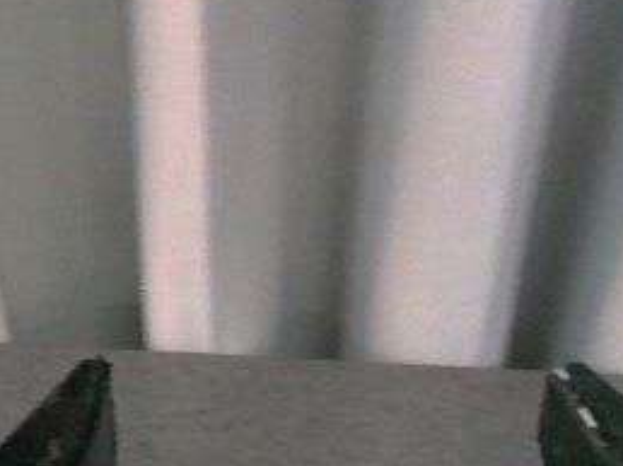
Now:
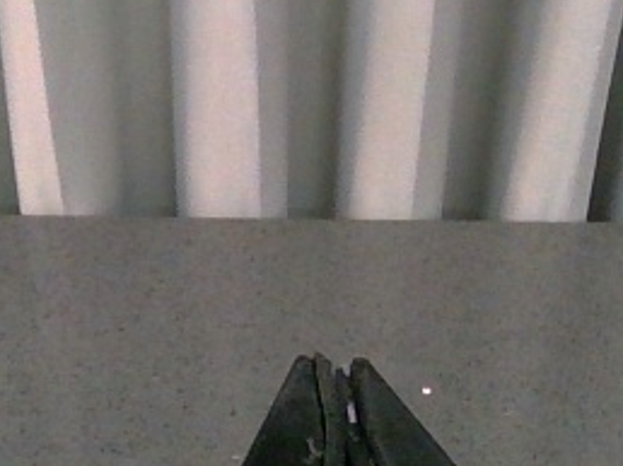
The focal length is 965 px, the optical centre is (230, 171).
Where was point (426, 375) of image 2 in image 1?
out of view
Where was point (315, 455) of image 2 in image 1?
on the gripper
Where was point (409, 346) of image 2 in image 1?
out of view
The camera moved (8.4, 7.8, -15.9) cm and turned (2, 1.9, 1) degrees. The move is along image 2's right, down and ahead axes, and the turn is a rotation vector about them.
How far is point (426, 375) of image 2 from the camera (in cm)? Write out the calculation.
Match in image 1: out of view, so can't triangulate
Estimated depth: about 51.7 cm
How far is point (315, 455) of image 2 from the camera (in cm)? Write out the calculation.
Match in image 1: it moves with the camera, so can't triangulate
Estimated depth: about 8.1 cm
